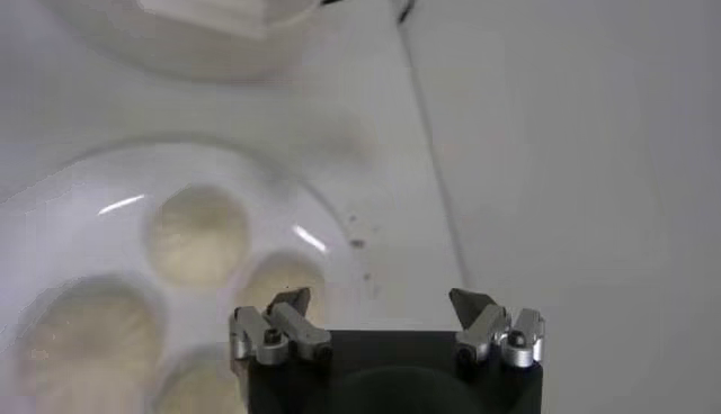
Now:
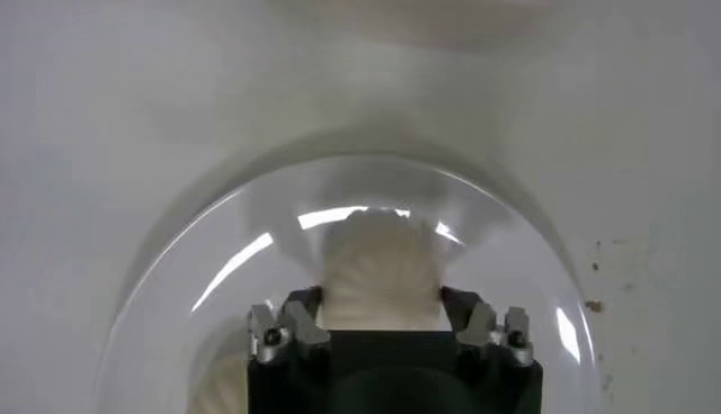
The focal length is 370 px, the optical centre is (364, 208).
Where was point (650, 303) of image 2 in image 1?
[391, 238]
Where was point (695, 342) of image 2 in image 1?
[421, 261]
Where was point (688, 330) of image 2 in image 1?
[416, 253]
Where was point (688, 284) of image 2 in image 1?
[411, 225]
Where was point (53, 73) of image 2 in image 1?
out of view
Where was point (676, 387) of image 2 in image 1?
[416, 291]
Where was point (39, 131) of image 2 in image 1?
out of view
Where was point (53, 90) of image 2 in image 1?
out of view
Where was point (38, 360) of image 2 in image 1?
out of view
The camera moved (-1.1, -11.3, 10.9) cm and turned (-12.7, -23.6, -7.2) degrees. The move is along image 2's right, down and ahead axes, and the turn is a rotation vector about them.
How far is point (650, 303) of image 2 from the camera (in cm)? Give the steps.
Same point in image 1: (391, 238)
Lens distortion: small
With the camera's turn undone = (391, 238) rotated by (12.7, 23.6, 7.2) degrees = (561, 167)
Disparity in y = 167 - 303 = -136 px
Pixels from centre = 167 - 208 = -41 px
Depth = (focal length × move down - pixels from centre × move ahead) / disparity = (370 × (-11.3) - (-41) × 10.9) / (-136) = (-4181 - (-446.9)) / (-136) = -3734.1 / (-136) = 27.5 cm
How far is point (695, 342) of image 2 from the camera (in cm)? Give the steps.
Same point in image 1: (421, 261)
Lens distortion: small
With the camera's turn undone = (421, 261) rotated by (12.7, 23.6, 7.2) degrees = (594, 198)
Disparity in y = 198 - 342 = -144 px
Pixels from centre = 198 - 208 = -10 px
Depth = (focal length × move down - pixels from centre × move ahead) / disparity = (370 × (-11.3) - (-10) × 10.9) / (-144) = (-4181 - (-109)) / (-144) = -4072 / (-144) = 28.3 cm
